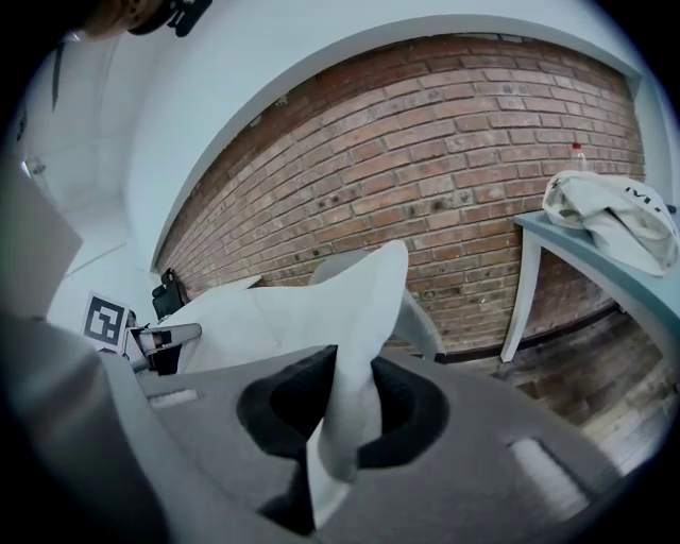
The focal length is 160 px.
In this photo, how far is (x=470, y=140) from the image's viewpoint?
34.3 cm

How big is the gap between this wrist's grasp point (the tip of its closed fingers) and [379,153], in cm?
57.3

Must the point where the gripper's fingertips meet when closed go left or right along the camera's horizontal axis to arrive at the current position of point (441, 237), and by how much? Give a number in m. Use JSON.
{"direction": "right", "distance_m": 0.356}

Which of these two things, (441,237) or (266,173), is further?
(266,173)

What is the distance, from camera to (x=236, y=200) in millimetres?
715

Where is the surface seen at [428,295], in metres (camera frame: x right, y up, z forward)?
(0.361, -0.111, 0.622)

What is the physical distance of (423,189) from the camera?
464 mm

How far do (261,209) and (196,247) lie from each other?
2.905 ft

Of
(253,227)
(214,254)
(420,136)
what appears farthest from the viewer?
(214,254)

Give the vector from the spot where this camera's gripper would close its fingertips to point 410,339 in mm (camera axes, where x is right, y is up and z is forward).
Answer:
(193, -138, 293)

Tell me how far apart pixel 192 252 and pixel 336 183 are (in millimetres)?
1398

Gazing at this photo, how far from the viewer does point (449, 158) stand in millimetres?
393

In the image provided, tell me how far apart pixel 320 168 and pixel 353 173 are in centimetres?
12.8

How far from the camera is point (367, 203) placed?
544 millimetres

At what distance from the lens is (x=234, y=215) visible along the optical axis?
0.761 m

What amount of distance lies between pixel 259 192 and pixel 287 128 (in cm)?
30.7

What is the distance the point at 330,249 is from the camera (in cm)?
67.0

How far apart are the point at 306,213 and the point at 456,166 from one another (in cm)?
56.9

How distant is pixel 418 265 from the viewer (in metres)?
0.582

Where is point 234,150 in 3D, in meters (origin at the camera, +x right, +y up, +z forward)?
(-0.524, 0.578, 0.586)

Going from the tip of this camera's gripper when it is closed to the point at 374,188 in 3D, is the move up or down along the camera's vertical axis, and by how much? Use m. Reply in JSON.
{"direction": "up", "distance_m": 0.331}

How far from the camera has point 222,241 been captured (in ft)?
2.904

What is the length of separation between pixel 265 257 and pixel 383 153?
28.78 inches

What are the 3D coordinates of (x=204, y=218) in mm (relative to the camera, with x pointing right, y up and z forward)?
(-925, 343, 859)

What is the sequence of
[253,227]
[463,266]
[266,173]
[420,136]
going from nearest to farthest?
[420,136] < [463,266] < [266,173] < [253,227]

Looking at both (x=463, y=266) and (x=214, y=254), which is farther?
(x=214, y=254)

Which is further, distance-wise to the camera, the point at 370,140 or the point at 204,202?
the point at 204,202
